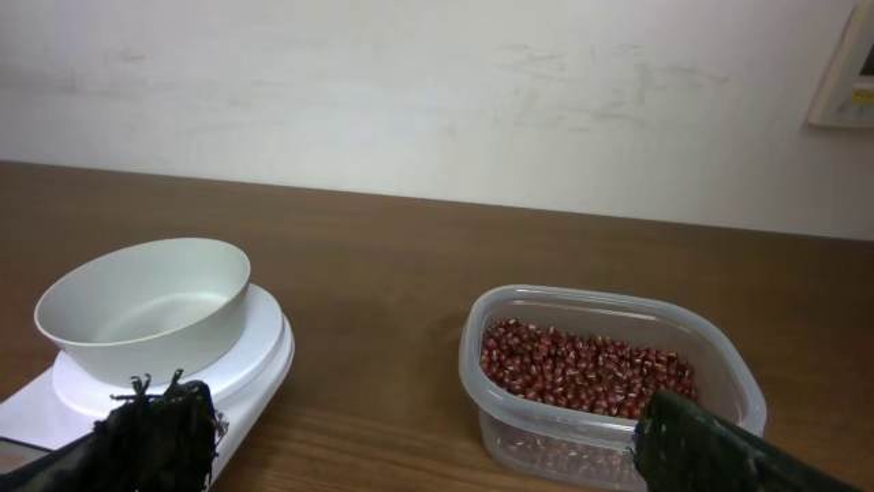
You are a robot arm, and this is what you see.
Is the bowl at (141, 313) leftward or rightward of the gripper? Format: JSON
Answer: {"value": "left"}
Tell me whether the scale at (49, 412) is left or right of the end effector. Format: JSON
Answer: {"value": "left"}
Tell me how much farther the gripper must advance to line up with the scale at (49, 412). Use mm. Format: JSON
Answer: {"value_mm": 129}
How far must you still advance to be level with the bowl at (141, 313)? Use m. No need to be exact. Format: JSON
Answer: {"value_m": 0.20}
